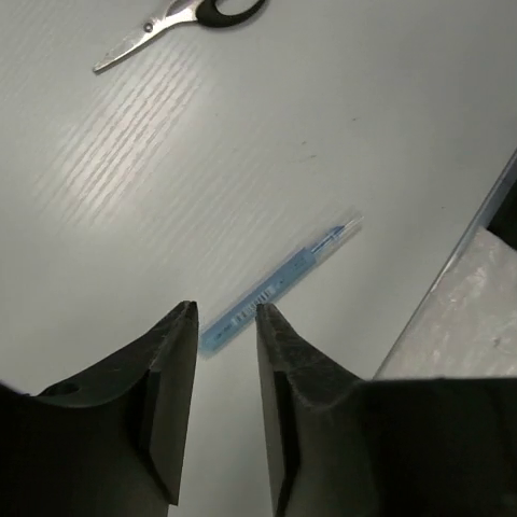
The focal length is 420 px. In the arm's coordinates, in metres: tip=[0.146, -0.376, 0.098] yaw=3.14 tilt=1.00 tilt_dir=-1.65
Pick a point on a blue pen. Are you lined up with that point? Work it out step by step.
Blue pen: at (309, 257)
Spot straight below the gripper: (214, 311)
Offset right in the image ≈ 0.055 m
Offset up in the image ≈ 0.030 m
Image right, in the arm's axes = (cos(yaw), sin(yaw)) = (cos(3.14), sin(3.14)) = (-1.000, 0.002)
Image up, in the arm's axes = (-sin(yaw), cos(yaw)) = (-0.002, -1.000)
Move = offset right × image right + offset up × image up = 0.055 × (-1.000, 0.002) + 0.030 × (-0.002, -1.000) = (-0.055, -0.030) m
New position = tip + move = (0.146, -0.376) + (-0.055, -0.030) = (0.091, -0.406) m
Length of the move = √((-0.055)² + (-0.030)²) = 0.063 m
Lined up (within 0.02 m)? 0.063 ≥ 0.02, so no
